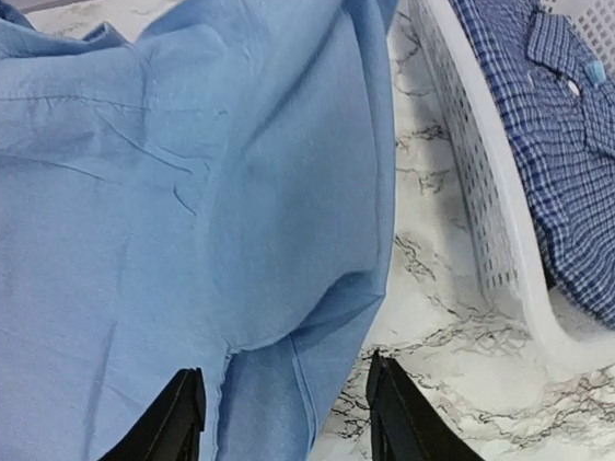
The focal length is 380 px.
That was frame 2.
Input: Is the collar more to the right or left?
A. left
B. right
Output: A
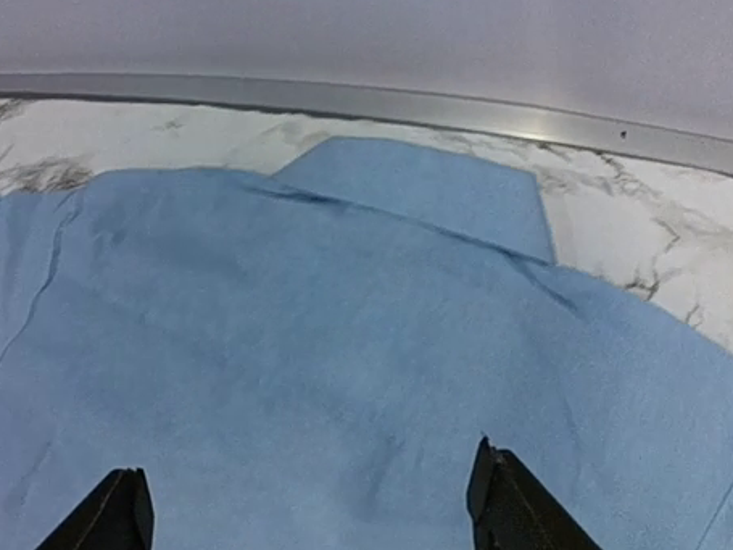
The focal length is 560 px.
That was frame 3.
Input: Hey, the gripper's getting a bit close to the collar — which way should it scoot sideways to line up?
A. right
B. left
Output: A
